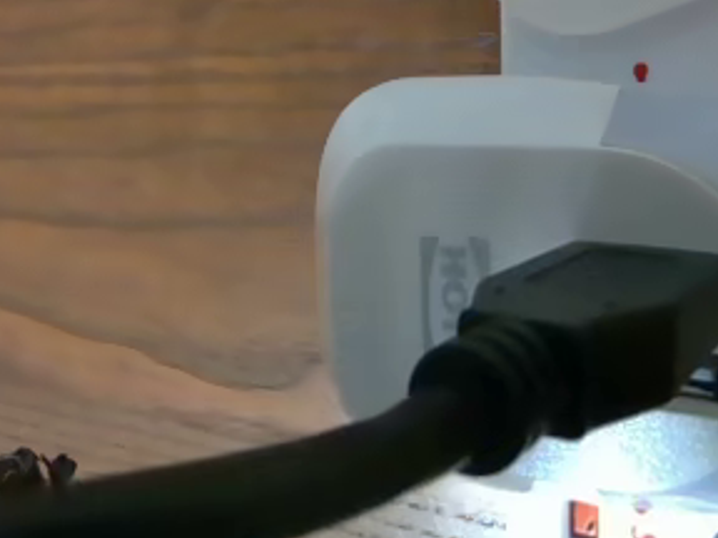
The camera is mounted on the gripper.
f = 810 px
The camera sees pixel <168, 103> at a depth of 0.187 metres.
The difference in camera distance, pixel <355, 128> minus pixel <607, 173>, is 0.021 metres.
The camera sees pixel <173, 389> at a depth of 0.207 metres.
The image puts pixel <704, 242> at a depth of 0.074 metres.
